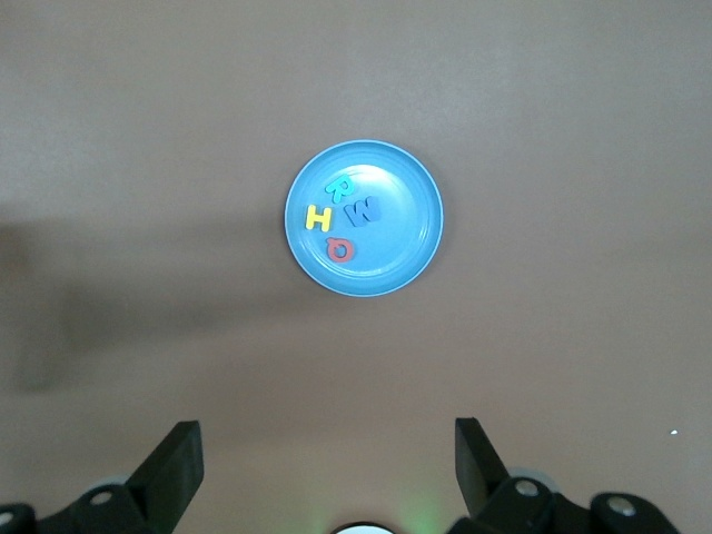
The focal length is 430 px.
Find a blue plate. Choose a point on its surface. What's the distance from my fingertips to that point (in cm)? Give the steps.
Where the fingertips would meet: at (330, 425), depth ≈ 16.4 cm
Blue plate: at (364, 205), depth ≈ 54.6 cm
Ahead = object depth - fingertip depth = 54.6 - 16.4 = 38.2 cm
Right of the fingertips ≈ 1.8 cm
Down from the fingertips ≈ -14.0 cm
Distance = sqrt(ahead^2 + right^2 + down^2) = sqrt(38.2^2 + 1.8^2 + (-14.0)^2) = 40.7 cm
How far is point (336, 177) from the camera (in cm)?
53.9
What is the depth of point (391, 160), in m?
0.530
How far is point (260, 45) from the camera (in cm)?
50.6
